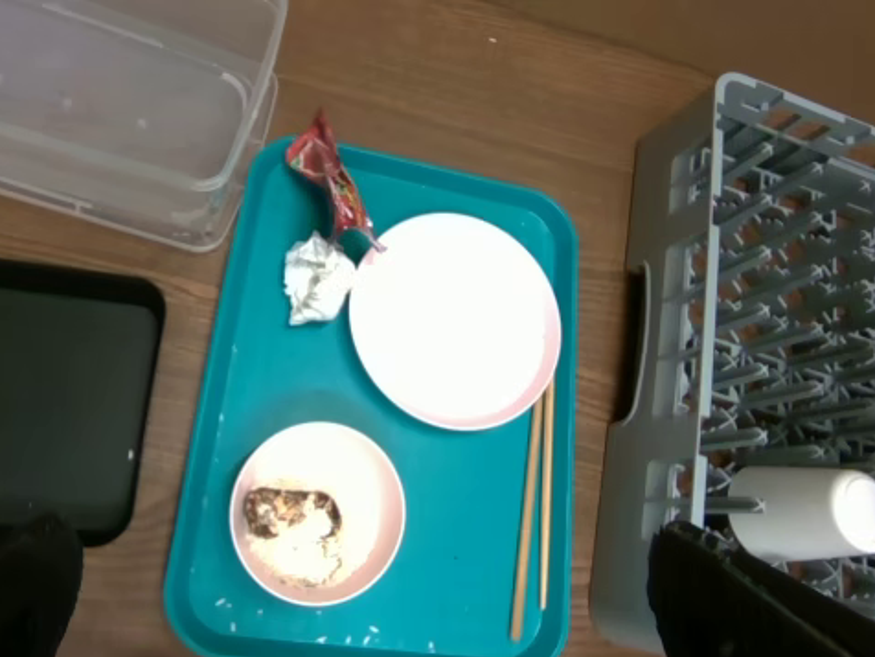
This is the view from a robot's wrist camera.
[request] To get the plate at pixel (453,304) to the small bowl at pixel (318,457), which way does it have to go in the frame: down or up?
[reply] Down
[request] Is the small bowl at pixel (318,457) too wide relative to a 30 cm gripper opening? Write 1 for yes and 0 for no.
[reply] 0
[request] To end up at the plate at pixel (453,304), should the small bowl at pixel (318,457) be nudged left or right?
[reply] Right
